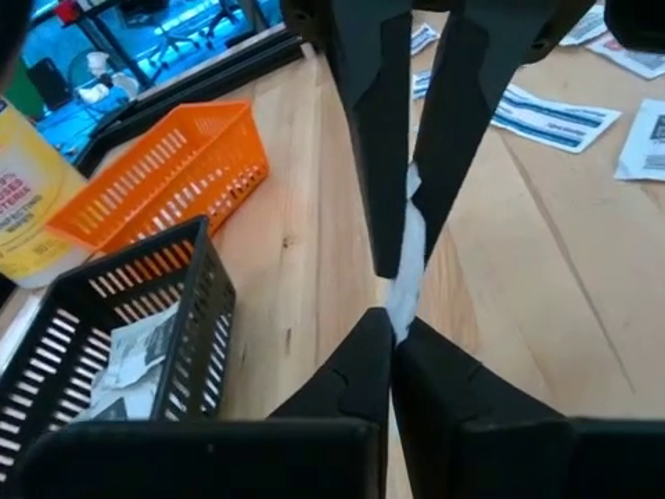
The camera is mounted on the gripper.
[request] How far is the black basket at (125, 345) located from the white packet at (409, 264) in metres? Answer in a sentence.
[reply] The Euclidean distance from the black basket at (125, 345) to the white packet at (409, 264) measures 0.231 m.
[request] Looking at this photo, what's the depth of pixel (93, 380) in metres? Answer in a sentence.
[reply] Pixel (93, 380) is at a depth of 0.260 m.
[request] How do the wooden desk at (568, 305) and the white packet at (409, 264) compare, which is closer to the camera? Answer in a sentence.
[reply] In the depth comparison of the wooden desk at (568, 305) and the white packet at (409, 264), the closer one is the white packet.
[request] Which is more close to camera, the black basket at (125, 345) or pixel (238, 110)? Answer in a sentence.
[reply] In the comparison between the black basket at (125, 345) and pixel (238, 110), the closer to the camera is the black basket at (125, 345).
